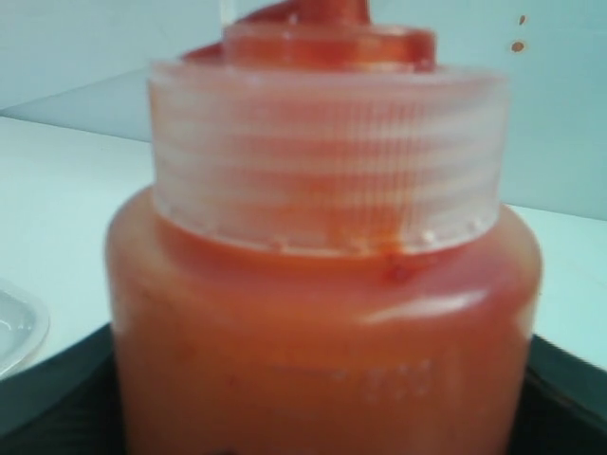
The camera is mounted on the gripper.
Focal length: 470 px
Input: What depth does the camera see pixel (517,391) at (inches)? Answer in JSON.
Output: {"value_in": 2.7}
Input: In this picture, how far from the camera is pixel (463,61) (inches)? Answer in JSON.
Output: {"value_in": 15.0}
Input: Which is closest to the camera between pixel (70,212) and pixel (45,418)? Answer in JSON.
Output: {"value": "pixel (45,418)"}
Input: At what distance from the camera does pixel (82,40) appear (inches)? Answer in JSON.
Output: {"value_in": 16.4}
